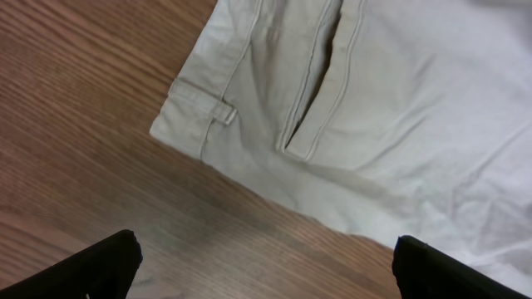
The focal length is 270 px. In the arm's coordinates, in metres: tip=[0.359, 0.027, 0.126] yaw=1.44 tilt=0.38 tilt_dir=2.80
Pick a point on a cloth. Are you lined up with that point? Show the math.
Cloth: at (350, 102)
Where the gripper would land: (253, 176)
Offset right in the image: about 0.082 m
Offset up in the image: about 0.062 m
Image right, in the arm's axes = (cos(yaw), sin(yaw)) = (cos(1.44), sin(1.44)) = (0.130, 0.991)
Image up, in the arm's axes = (-sin(yaw), cos(yaw)) = (-0.991, 0.130)
Move = offset right * image right + offset up * image up = 0.082 * (0.130, 0.991) + 0.062 * (-0.991, 0.130) = (-0.051, 0.089) m
Target = tip + move = (0.359, 0.027) + (-0.051, 0.089) = (0.308, 0.116) m
Length of the move = sqrt((-0.051)^2 + 0.089^2) = 0.103 m
Lined up (within 0.02 m)? 0.103 >= 0.02, so no
